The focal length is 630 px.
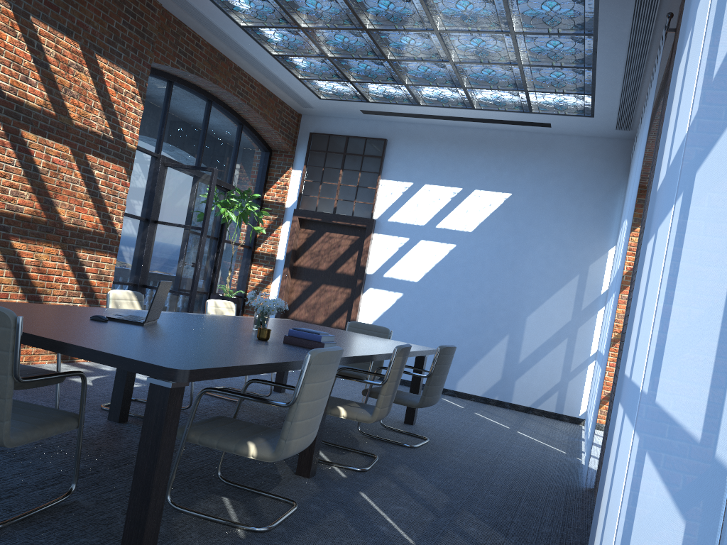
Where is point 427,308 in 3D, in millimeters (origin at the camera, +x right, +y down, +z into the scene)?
(968, 162, 9480)

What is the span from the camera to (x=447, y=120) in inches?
365

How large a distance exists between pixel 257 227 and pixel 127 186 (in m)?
2.72

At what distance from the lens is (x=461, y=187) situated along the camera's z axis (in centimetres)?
943

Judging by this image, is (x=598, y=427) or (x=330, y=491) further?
(x=598, y=427)

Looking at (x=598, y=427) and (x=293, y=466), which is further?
(x=598, y=427)

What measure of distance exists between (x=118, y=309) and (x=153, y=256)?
145 inches

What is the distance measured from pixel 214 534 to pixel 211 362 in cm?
84

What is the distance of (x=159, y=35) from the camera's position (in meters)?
7.02

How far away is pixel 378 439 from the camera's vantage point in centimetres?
550

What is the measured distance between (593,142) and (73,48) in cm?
664

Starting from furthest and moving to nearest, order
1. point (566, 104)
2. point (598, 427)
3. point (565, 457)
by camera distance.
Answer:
point (598, 427)
point (566, 104)
point (565, 457)

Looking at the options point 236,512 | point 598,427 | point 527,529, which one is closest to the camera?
point 236,512

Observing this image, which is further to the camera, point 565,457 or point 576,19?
point 565,457

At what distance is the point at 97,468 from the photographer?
353 cm

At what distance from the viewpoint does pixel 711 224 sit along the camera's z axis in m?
1.27

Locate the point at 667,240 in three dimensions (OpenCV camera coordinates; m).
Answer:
(1.00, -0.19, 2.08)

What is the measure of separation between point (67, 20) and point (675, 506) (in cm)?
646

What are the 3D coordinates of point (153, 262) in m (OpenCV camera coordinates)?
(-2.68, -0.45, 8.02)

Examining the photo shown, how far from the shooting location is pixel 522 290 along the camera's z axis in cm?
903

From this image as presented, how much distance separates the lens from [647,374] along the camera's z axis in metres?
1.96

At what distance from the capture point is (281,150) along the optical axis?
409 inches

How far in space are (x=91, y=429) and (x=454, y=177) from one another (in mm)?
6683
